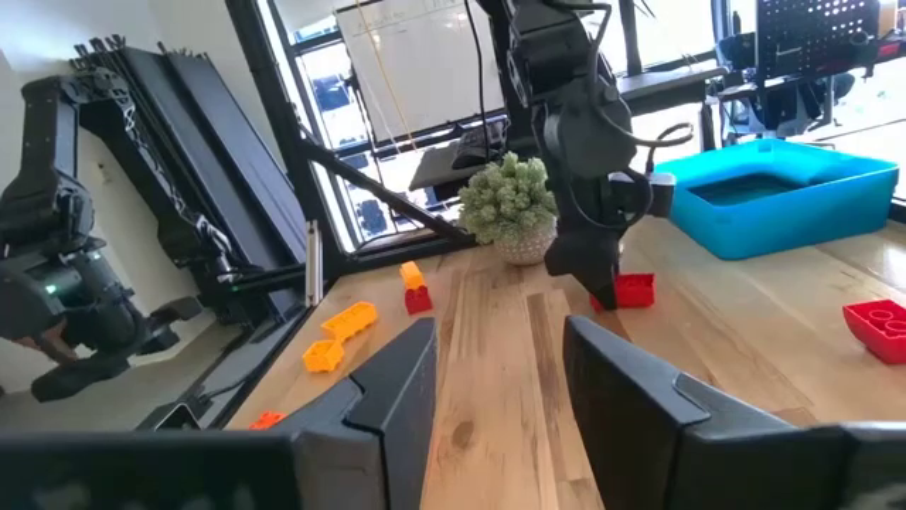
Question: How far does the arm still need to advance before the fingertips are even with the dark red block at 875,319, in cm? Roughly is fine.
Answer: 20

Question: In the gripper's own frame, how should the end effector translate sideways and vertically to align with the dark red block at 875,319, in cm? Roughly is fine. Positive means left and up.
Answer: (-29, -10)

